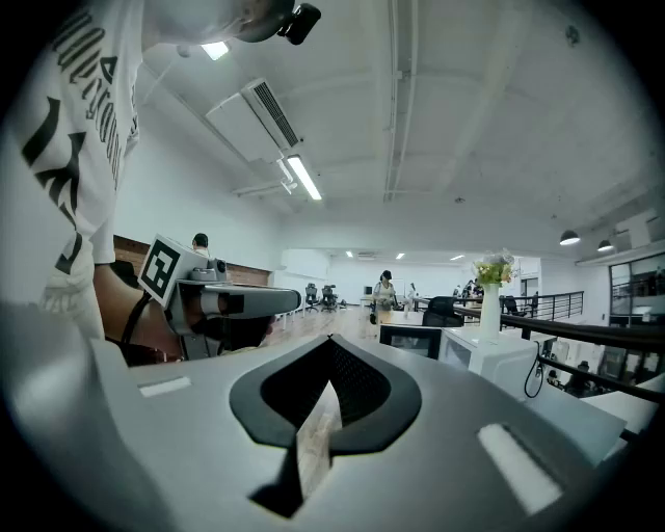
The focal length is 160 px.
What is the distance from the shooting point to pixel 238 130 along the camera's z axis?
134.3cm

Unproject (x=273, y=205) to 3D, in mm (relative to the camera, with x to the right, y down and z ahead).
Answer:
(-1570, -1500, 3857)

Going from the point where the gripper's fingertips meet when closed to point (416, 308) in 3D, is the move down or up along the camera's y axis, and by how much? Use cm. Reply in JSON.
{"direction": "down", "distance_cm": 93.2}

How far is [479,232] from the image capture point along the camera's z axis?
9.745 feet

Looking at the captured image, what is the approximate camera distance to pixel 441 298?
1325 mm

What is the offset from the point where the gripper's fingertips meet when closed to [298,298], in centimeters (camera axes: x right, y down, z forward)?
(-3.4, -1.0, 7.4)

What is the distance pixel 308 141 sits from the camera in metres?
2.184

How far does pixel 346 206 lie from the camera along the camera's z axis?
3942 millimetres

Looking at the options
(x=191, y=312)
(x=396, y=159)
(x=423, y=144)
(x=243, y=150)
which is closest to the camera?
(x=191, y=312)

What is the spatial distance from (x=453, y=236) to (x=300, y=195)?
375.5cm

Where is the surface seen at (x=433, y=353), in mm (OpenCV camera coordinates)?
(548, 502, 704)

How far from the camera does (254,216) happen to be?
3335mm

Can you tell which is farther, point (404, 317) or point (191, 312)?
point (404, 317)

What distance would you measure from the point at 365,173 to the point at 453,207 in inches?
92.09

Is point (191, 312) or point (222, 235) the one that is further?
point (222, 235)

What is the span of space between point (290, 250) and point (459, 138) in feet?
14.968

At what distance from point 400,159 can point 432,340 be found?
2806 millimetres

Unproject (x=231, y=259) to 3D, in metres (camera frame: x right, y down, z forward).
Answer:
(-2.108, -0.061, 2.909)

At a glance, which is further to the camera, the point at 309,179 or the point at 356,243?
the point at 356,243

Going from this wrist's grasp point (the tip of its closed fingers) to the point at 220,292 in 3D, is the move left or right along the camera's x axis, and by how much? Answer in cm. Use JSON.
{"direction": "left", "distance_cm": 10.8}

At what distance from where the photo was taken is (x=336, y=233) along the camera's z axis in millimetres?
4016

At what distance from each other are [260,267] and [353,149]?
10.984 feet

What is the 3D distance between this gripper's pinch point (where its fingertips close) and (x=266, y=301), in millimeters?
85

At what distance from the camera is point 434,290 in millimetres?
4243

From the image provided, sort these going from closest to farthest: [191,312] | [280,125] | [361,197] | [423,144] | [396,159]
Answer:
1. [191,312]
2. [280,125]
3. [423,144]
4. [396,159]
5. [361,197]

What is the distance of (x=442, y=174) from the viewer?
2620mm

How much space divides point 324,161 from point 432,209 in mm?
2729
